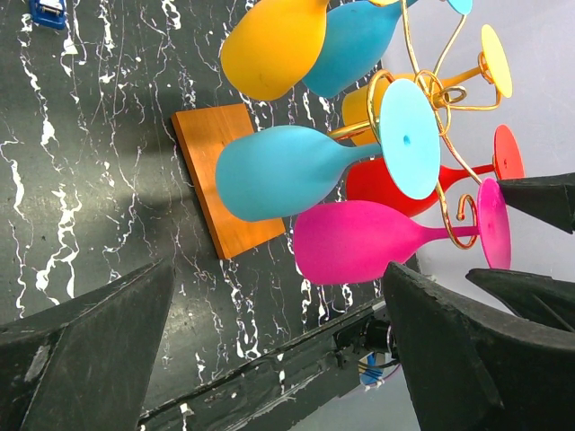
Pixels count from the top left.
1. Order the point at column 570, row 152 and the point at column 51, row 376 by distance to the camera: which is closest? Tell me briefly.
It's the point at column 51, row 376.
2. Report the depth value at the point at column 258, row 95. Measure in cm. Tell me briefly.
It's roughly 35.1 centimetres from the lens.
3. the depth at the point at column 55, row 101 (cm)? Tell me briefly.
That's 39.3 centimetres.
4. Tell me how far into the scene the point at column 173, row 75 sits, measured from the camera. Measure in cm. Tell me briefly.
About 49.1 centimetres.
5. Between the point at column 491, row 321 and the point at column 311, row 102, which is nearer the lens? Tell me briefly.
The point at column 491, row 321 is nearer the lens.
